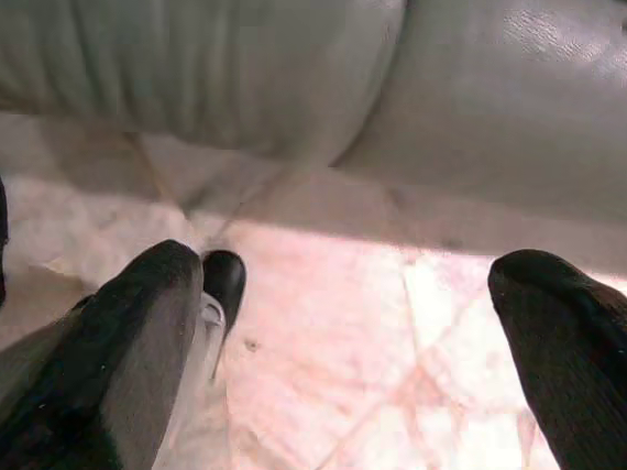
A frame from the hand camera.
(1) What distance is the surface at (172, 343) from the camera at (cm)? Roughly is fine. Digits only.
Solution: 8
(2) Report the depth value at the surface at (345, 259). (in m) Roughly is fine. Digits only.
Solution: 0.64
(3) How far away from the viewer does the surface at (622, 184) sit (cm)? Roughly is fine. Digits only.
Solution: 24
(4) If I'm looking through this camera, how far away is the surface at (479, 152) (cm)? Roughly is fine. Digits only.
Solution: 23
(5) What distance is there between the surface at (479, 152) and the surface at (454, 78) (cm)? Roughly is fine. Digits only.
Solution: 5
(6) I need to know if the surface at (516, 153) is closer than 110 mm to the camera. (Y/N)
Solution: N
